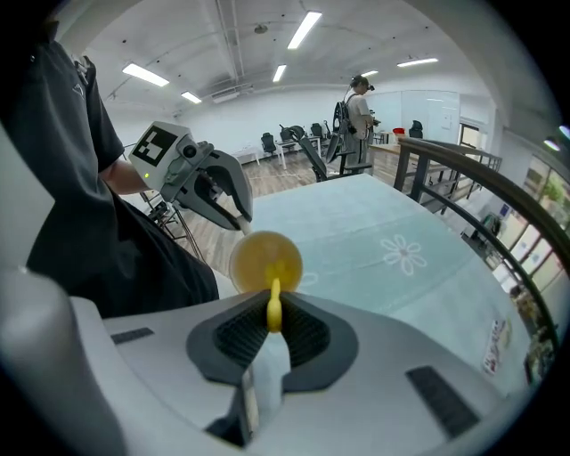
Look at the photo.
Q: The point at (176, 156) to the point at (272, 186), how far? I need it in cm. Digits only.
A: 323.7
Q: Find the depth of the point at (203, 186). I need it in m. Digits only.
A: 0.176
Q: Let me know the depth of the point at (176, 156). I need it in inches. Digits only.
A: 5.6
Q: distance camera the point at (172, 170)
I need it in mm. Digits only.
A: 143
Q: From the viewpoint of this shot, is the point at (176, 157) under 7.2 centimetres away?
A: No
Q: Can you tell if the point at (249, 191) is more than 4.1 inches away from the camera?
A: Yes
